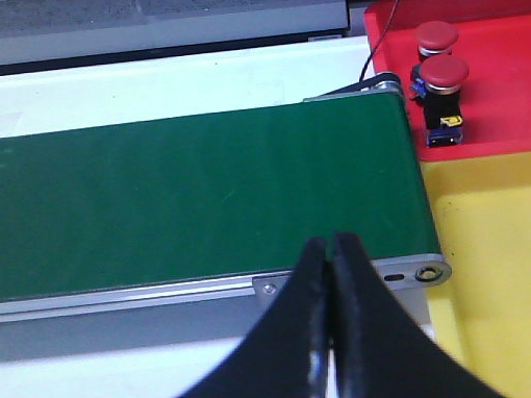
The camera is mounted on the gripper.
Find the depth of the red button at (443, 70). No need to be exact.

about 0.40 metres

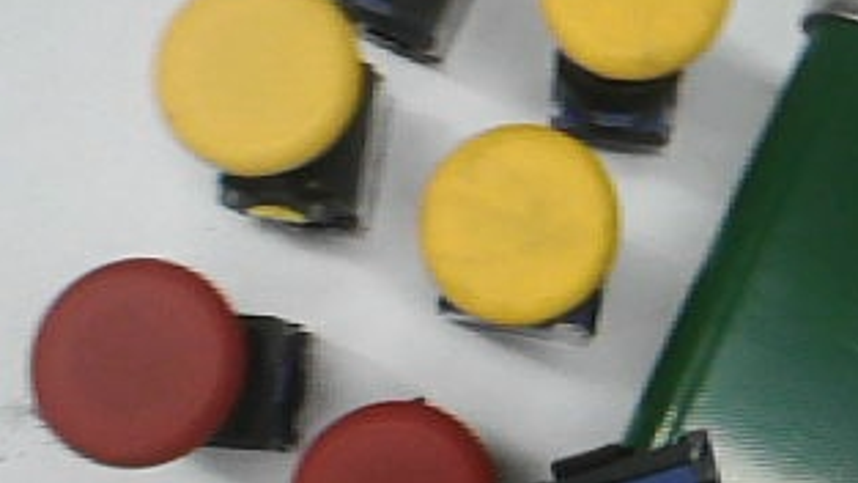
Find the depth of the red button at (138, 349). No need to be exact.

about 0.25 metres

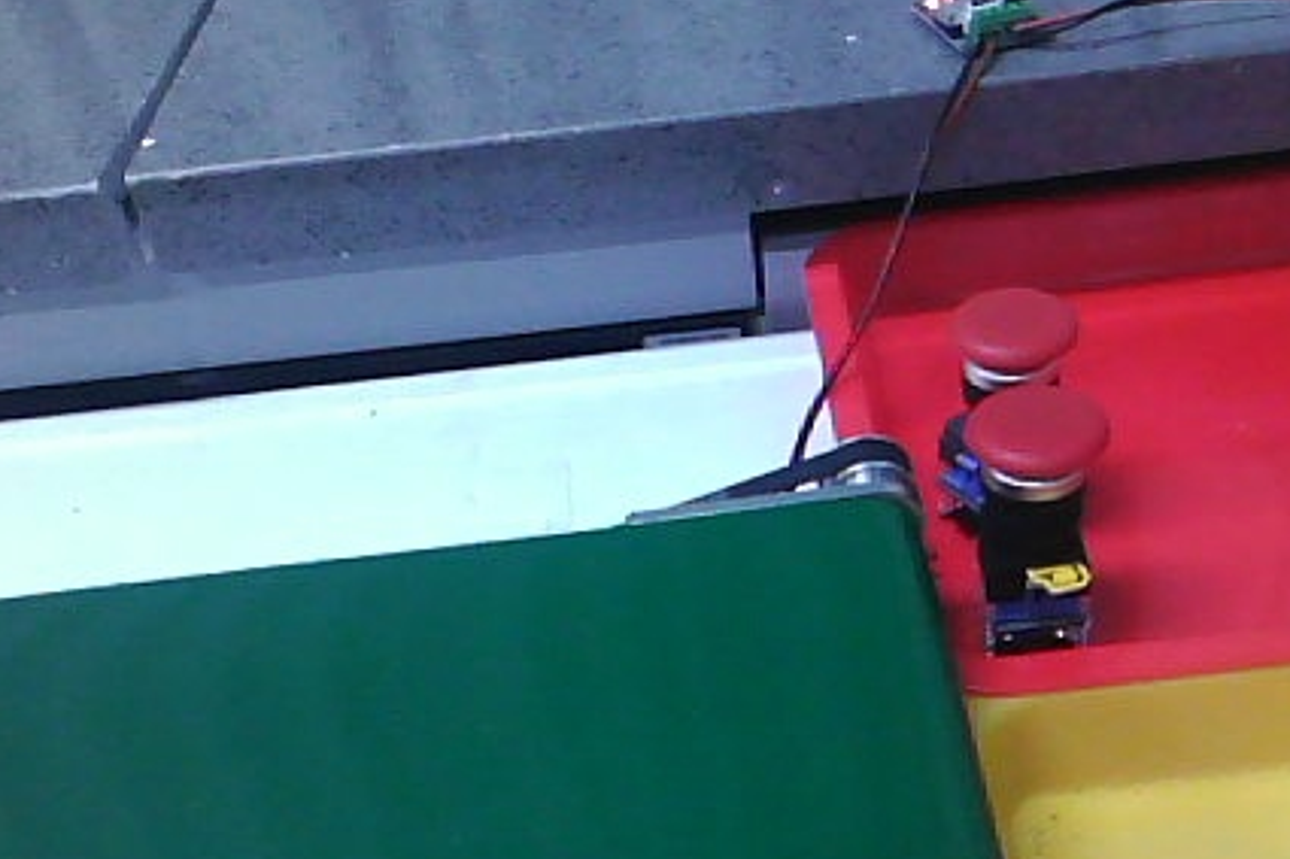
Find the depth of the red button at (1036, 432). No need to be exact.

about 0.40 metres

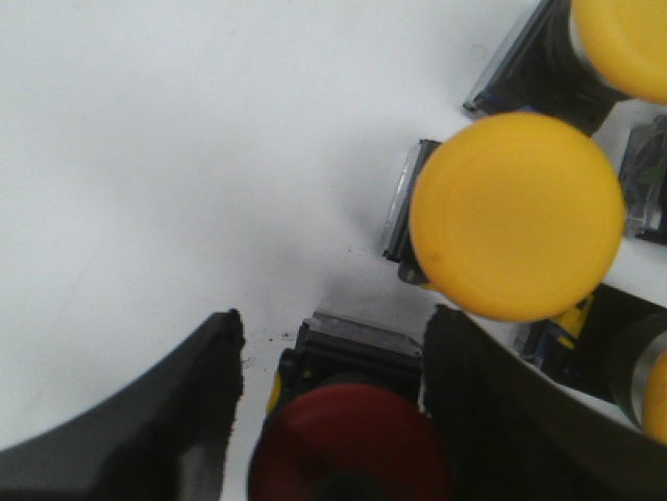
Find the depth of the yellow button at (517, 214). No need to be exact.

about 0.09 metres

